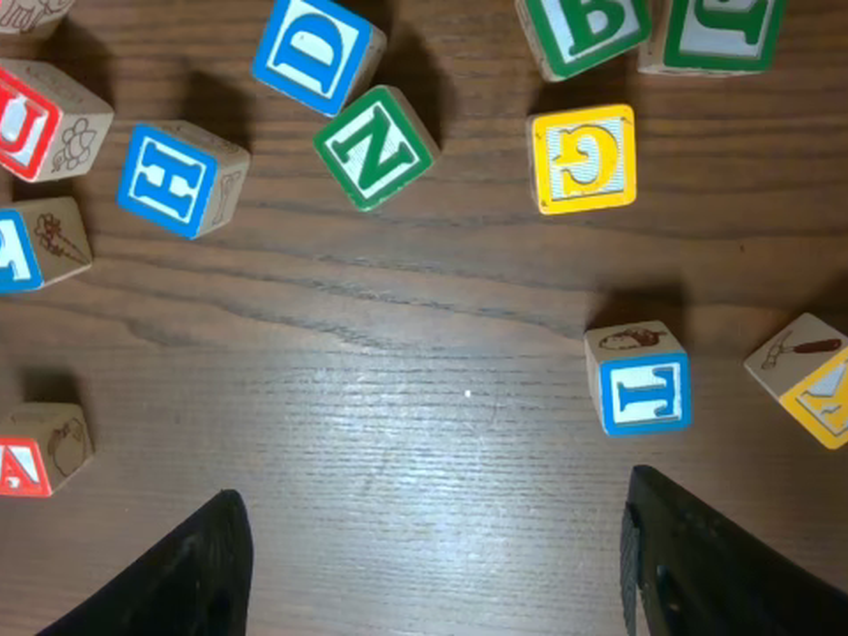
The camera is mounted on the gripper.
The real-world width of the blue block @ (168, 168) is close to 3.0 cm.
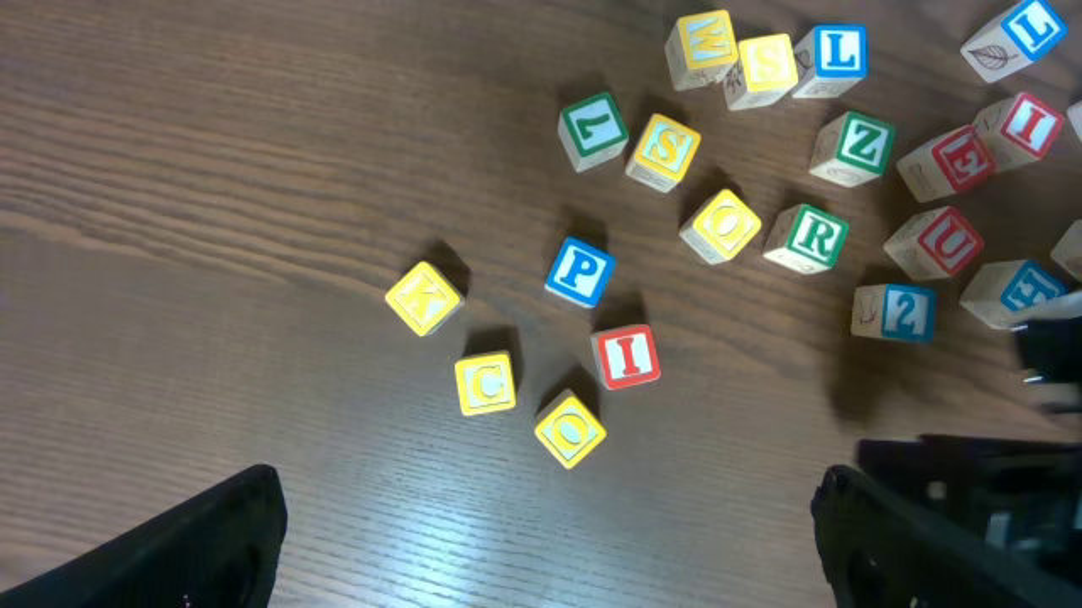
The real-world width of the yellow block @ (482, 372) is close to 3.0 cm.
